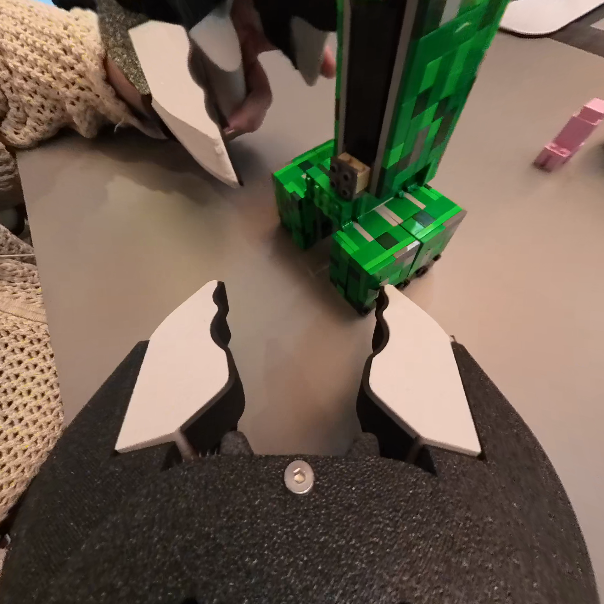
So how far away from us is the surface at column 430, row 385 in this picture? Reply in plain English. About 72 mm from the camera.
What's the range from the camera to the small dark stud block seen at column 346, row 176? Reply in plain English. Looks like 113 mm.
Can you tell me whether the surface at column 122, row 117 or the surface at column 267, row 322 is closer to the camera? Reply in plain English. The surface at column 267, row 322 is closer.
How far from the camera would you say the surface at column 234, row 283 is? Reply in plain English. The surface at column 234, row 283 sits about 185 mm away.
